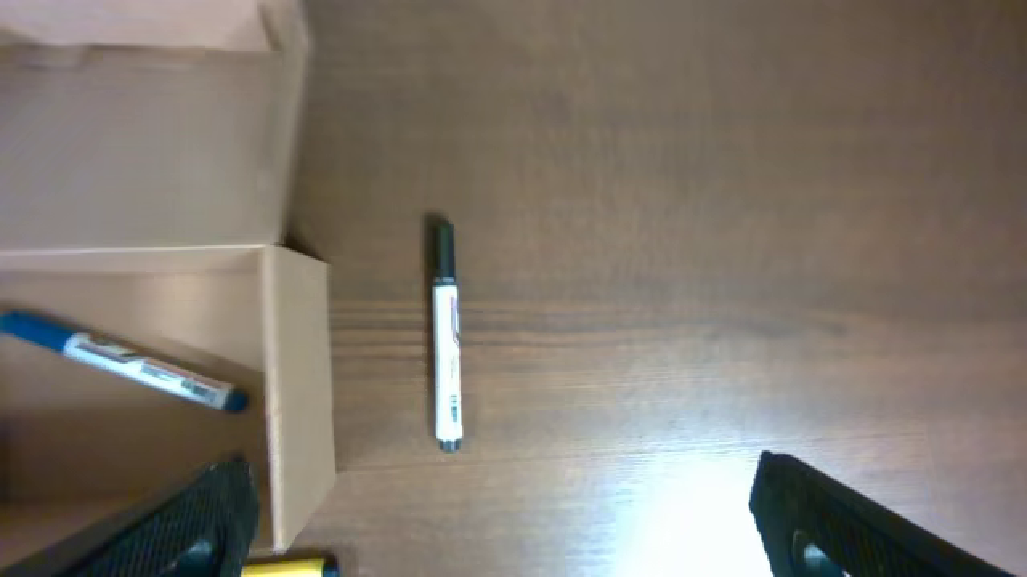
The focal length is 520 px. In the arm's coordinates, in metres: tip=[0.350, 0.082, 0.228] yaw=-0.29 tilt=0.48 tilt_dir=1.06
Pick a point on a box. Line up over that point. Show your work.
Box: pixel (148, 129)
Spot straight below the gripper: (468, 355)
Gap right in the picture ~ -0.154 m
Gap up in the picture ~ 0.113 m
Picture right, in the arm's axes = (cos(yaw), sin(yaw)) = (cos(-0.29), sin(-0.29)) = (0.958, -0.286)
Picture up, in the arm's axes = (-sin(yaw), cos(yaw)) = (0.286, 0.958)
Move = gap right * picture right + gap up * picture up = -0.154 * (0.958, -0.286) + 0.113 * (0.286, 0.958) = (-0.115, 0.152) m
Target = tip + move = (0.350, 0.082) + (-0.115, 0.152) = (0.235, 0.234) m
Length of the move = sqrt((-0.115)**2 + 0.152**2) = 0.191 m
Already lined up (within 0.02 m)? 0.191 >= 0.02, so no
